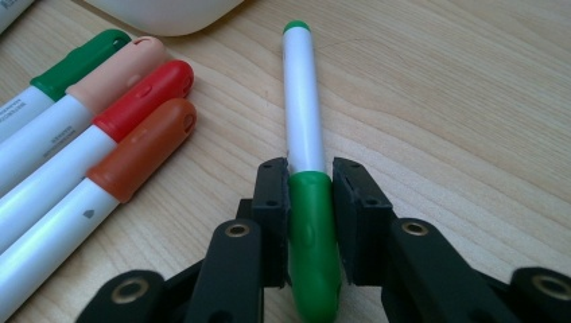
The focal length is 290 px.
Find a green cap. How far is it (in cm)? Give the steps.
Pixel: (86, 57)
Endpoints: (43, 91), (125, 32)
Size in the image = sqrt((125 - 43)**2 + (91 - 32)**2) = 101 px
Actual size ~ 4.5 cm
Distance from the camera = focal length * actual size / size in the image = 290 * 4.5 / 101 = 12.9 cm
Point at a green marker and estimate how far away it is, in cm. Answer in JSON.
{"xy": [314, 253], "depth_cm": 7.8}
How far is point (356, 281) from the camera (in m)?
0.074
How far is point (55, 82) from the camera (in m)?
0.125
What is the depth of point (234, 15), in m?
0.171
